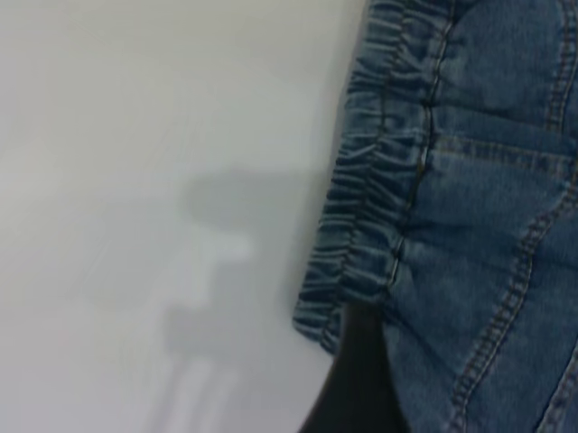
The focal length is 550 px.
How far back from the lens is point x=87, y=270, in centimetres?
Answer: Around 28.4 centimetres.
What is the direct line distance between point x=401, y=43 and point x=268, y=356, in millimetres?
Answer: Best guess: 172 millimetres.
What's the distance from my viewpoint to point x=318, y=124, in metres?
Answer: The depth is 0.290 metres.
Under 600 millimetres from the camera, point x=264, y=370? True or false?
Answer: True
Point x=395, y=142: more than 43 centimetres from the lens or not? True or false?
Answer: False
